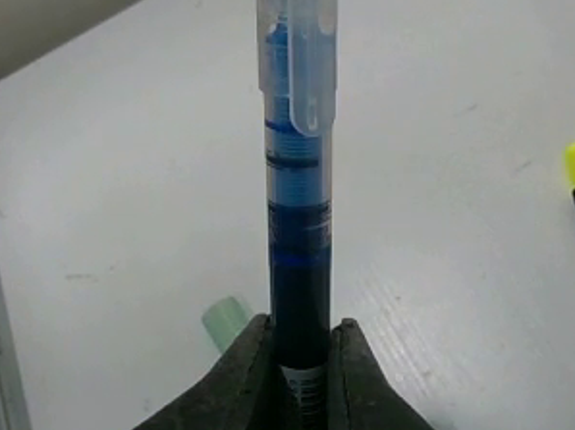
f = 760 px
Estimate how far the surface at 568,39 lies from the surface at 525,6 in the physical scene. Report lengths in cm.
4.9 cm.
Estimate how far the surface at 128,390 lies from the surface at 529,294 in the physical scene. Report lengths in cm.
27.0 cm.
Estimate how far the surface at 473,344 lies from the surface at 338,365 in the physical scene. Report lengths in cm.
35.3 cm.
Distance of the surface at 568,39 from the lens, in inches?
21.4 in.
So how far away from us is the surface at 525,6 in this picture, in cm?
57.3 cm.
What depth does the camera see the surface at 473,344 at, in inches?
17.6 in.
